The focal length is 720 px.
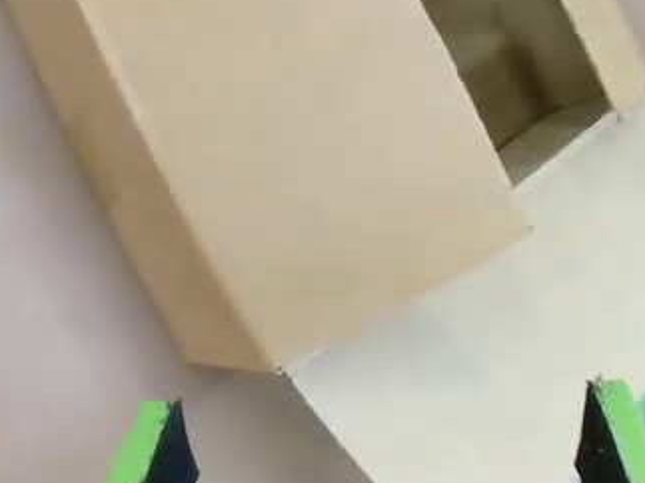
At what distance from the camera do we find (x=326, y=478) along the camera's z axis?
42.0 cm

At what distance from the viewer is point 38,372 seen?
344 millimetres

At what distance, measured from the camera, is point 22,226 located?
34.8cm

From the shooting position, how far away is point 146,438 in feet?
0.418

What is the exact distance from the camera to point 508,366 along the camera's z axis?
34.5 centimetres

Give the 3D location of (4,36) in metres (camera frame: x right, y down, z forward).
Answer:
(-0.170, -0.107, 0.352)

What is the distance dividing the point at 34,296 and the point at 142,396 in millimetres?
77

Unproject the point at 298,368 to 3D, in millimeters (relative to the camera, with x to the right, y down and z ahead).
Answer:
(-10, 55, 309)

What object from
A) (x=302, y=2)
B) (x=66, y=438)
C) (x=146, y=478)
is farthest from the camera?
(x=66, y=438)

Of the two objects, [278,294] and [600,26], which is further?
[600,26]

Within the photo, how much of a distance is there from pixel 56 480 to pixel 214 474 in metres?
0.088

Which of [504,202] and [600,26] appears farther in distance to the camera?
[600,26]

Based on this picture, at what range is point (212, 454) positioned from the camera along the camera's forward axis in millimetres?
386

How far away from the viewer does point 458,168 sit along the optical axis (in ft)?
0.942

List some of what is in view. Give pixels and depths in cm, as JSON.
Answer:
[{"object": "box", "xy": [292, 38], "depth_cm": 27.6}]

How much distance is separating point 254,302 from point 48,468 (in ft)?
0.502

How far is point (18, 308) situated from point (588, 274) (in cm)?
30.2

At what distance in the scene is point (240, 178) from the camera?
0.282m
